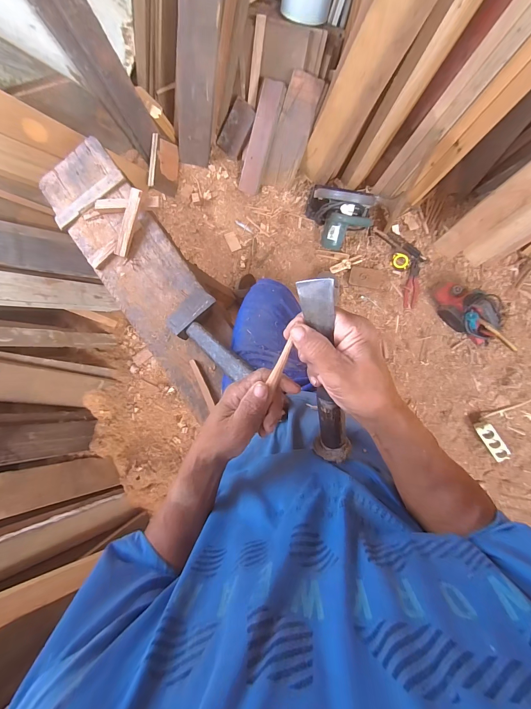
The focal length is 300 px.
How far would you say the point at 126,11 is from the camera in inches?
39.91

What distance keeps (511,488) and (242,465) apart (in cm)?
128.8

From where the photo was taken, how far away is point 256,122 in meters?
1.100

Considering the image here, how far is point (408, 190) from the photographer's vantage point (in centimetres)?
106.7

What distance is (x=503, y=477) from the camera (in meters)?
1.220

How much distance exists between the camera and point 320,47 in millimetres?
975

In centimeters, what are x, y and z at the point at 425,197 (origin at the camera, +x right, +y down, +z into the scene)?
(64.5, -63.7, 121.3)

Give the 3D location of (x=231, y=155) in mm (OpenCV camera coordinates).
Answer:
(-146, -837, 1224)

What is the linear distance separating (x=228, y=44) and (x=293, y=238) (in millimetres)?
659

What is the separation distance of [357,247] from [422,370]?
0.572 meters

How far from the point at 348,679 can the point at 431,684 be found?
4.6 cm

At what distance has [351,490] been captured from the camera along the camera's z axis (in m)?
0.342

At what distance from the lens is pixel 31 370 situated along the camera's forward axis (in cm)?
88.5

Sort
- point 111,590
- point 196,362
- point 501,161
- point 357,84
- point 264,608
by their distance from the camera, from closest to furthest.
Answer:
point 264,608, point 111,590, point 196,362, point 357,84, point 501,161

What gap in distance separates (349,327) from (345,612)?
8.74 inches

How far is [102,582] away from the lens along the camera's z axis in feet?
1.038

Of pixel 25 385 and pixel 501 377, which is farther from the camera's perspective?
pixel 501 377

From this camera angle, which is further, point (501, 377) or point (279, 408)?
point (501, 377)

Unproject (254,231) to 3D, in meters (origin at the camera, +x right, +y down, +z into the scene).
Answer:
(-0.048, -0.521, 1.248)

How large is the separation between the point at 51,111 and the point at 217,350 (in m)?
1.141

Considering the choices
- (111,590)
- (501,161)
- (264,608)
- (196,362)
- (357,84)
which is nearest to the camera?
(264,608)

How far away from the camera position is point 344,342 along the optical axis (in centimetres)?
28.4

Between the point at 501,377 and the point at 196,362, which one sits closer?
the point at 196,362
